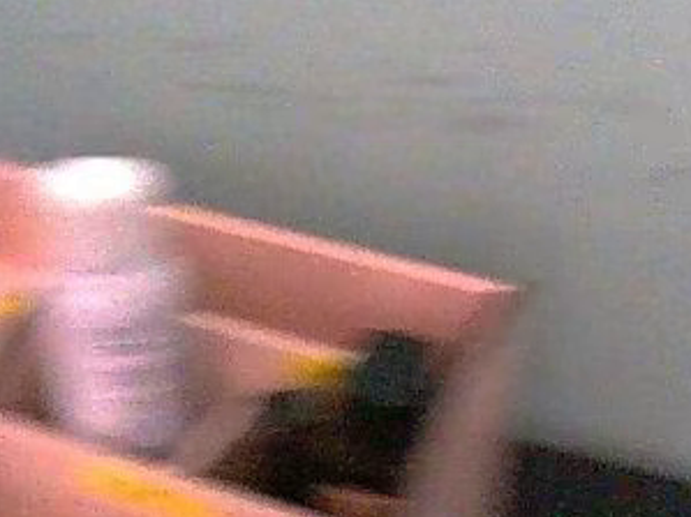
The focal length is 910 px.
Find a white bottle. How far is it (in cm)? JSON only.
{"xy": [119, 291], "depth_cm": 28.7}
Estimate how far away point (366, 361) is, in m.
0.288
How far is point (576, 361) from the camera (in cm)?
46.6
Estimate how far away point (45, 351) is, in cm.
34.4
